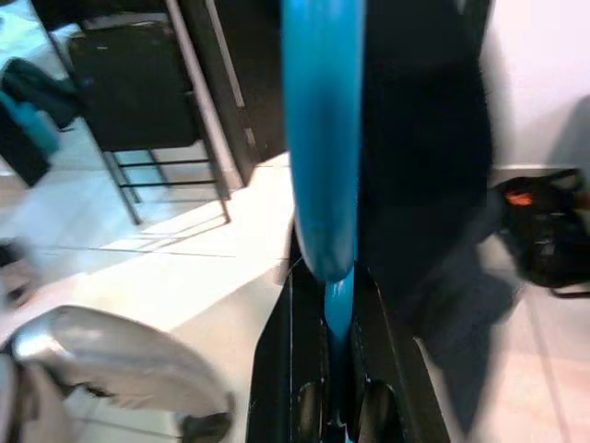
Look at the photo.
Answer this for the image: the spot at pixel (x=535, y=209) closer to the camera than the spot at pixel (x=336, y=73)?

no

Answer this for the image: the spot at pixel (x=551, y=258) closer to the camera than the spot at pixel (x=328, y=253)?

no

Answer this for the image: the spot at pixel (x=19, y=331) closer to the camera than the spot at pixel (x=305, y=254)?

no

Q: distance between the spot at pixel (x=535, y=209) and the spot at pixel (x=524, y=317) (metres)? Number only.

0.260

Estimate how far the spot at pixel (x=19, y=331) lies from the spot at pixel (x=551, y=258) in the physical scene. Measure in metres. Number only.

0.979

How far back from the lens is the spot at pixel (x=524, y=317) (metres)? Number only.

0.855

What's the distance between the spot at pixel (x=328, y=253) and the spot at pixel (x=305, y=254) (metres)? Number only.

0.005

